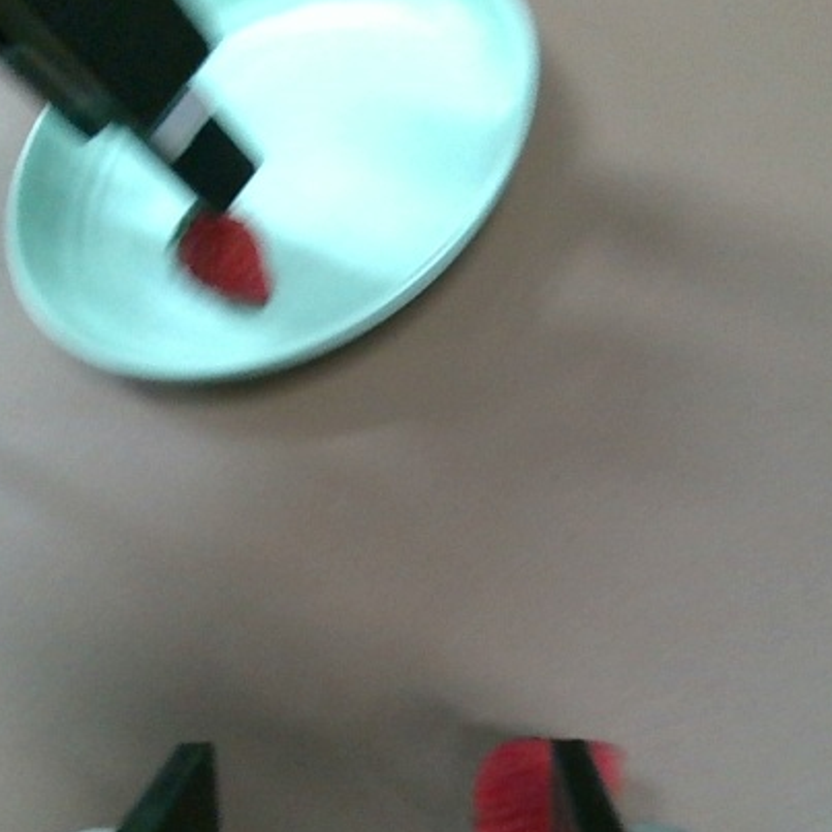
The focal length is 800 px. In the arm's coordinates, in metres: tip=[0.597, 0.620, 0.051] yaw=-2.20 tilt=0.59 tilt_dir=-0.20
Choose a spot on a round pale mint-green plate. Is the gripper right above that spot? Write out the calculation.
Round pale mint-green plate: pixel (380, 98)
Going straight down, the gripper lands at: (438, 783)
Offset right in the image ≈ -0.016 m
Offset up in the image ≈ 0.237 m
Image right, in the arm's axes = (cos(yaw), sin(yaw)) = (cos(-2.20), sin(-2.20)) = (-0.589, -0.808)
Image up, in the arm's axes = (-sin(yaw), cos(yaw)) = (0.808, -0.589)
Move = offset right · image right + offset up · image up = -0.016 · (-0.589, -0.808) + 0.237 · (0.808, -0.589) = (0.201, -0.127) m
New position = tip + move = (0.597, 0.620) + (0.201, -0.127) = (0.798, 0.493) m
Length of the move = √(0.201² + (-0.127)²) = 0.238 m
Lined up (within 0.02 m)? 0.238 ≥ 0.02, so no
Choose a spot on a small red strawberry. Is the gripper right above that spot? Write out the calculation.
Small red strawberry: pixel (219, 252)
Going straight down, the gripper lands at: (438, 783)
Offset right in the image ≈ -0.065 m
Offset up in the image ≈ 0.164 m
Image right, in the arm's axes = (cos(yaw), sin(yaw)) = (cos(-2.20), sin(-2.20)) = (-0.589, -0.808)
Image up, in the arm's axes = (-sin(yaw), cos(yaw)) = (0.808, -0.589)
Move = offset right · image right + offset up · image up = -0.065 · (-0.589, -0.808) + 0.164 · (0.808, -0.589) = (0.171, -0.044) m
New position = tip + move = (0.597, 0.620) + (0.171, -0.044) = (0.768, 0.576) m
Length of the move = √(0.171² + (-0.044)²) = 0.177 m
Lined up (within 0.02 m)? 0.177 ≥ 0.02, so no
